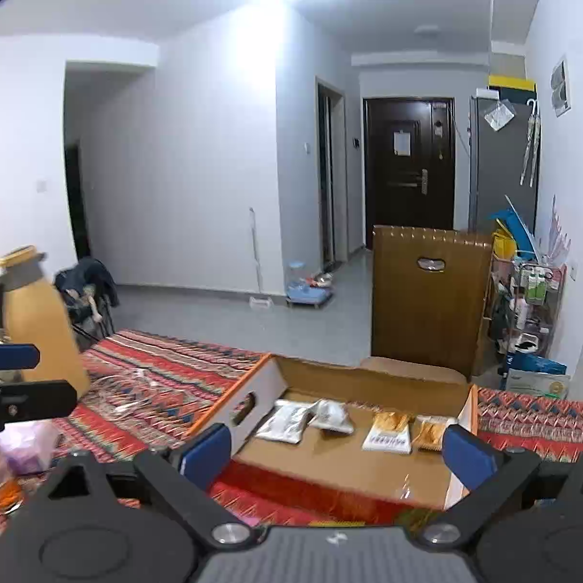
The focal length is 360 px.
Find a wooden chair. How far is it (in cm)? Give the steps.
Position in the image: (426, 305)
Opposite edges: (423, 364), (433, 229)
Size in the image = √((433 - 423)² + (364 - 229)²) = 135 px
True size ≈ 46.1 cm
Distance = focal length · true size / size in the image = 360 · 46.1 / 135 = 122.9 cm
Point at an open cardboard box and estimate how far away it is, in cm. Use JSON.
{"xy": [260, 382], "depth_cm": 55.5}
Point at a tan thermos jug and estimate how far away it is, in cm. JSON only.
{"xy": [36, 315], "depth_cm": 47.5}
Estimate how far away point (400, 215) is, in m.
4.54
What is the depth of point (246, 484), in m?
0.40
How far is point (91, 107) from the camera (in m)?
2.74
